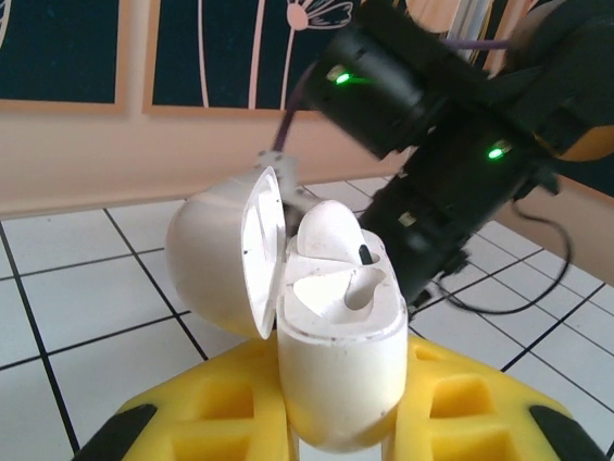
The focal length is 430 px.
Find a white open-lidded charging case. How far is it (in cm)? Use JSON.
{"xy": [237, 273], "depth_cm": 5.9}
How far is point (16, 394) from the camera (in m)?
0.279
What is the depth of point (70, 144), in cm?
48.5
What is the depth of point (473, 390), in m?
0.069
